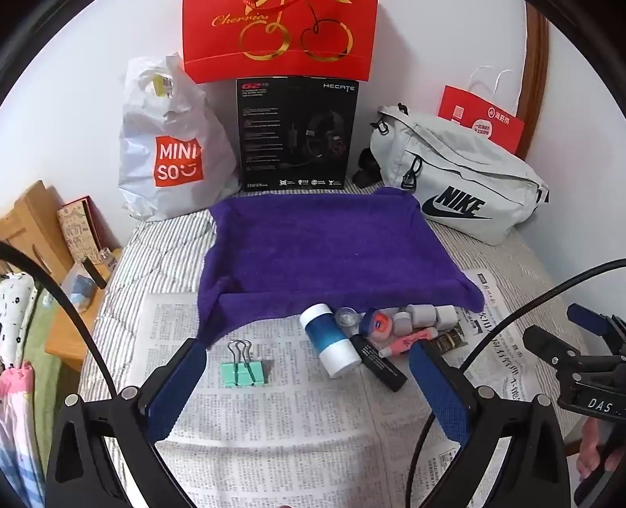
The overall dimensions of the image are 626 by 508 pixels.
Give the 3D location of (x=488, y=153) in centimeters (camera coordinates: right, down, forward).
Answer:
(35.6, -21.3, 36.7)

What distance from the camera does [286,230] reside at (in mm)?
384

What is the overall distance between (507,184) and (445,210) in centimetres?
15.2

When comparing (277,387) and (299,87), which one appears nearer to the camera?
(277,387)

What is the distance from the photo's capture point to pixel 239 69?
29.4cm

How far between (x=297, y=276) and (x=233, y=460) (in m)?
0.23

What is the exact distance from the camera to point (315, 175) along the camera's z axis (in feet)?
1.55

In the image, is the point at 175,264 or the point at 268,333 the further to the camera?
the point at 175,264

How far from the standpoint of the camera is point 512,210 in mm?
346

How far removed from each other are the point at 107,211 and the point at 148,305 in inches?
19.49

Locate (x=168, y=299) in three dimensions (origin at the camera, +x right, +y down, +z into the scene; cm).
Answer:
(-19.2, 5.8, 27.6)

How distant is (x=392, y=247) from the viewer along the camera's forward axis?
0.37m

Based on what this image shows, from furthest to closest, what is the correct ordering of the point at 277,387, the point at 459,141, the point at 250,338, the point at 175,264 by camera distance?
the point at 459,141 > the point at 175,264 > the point at 250,338 > the point at 277,387

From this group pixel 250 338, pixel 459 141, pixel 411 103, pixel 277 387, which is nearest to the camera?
pixel 277 387

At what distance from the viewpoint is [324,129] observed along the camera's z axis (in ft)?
1.32

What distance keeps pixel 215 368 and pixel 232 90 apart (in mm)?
469

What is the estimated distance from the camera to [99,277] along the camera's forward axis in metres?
0.46

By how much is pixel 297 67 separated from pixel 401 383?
0.46 m

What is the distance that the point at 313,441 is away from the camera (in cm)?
17.5

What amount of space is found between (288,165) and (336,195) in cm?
11.8

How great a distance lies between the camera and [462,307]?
299 mm

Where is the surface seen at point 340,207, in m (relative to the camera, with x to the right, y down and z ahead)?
(0.048, -0.082, 0.418)

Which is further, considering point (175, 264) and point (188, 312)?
point (175, 264)
